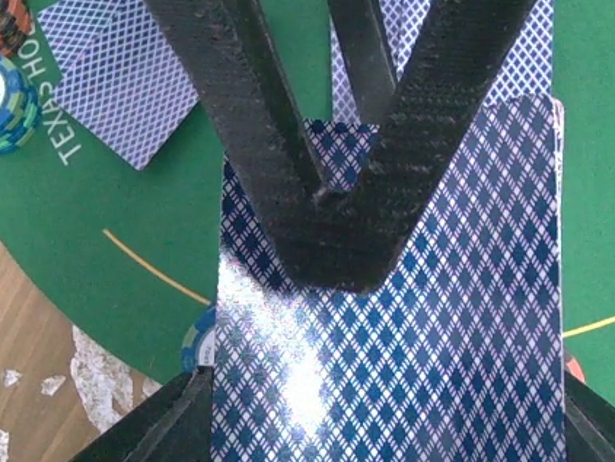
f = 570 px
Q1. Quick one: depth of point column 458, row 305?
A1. 84 millimetres.

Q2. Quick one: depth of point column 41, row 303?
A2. 254 millimetres.

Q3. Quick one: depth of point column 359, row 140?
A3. 98 millimetres.

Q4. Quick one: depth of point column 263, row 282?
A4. 93 millimetres.

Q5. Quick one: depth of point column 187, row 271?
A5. 240 millimetres.

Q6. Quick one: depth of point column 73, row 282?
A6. 251 millimetres.

